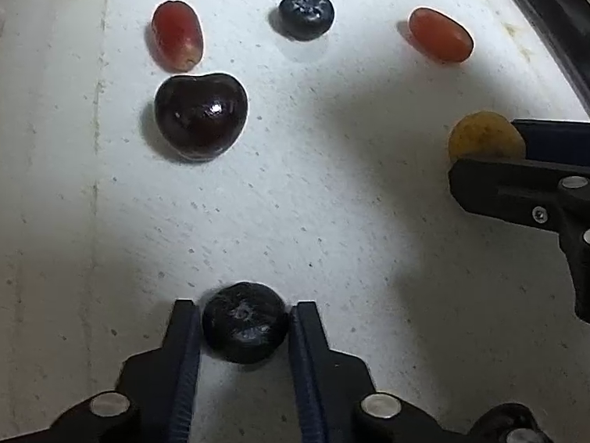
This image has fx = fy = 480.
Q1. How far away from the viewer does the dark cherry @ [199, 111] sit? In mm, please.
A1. 141 mm.

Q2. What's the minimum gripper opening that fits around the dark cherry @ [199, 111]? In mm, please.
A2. 27 mm.

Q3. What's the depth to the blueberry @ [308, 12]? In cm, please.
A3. 17.6 cm.

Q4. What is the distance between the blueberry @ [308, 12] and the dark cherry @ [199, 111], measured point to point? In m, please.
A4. 0.069 m.

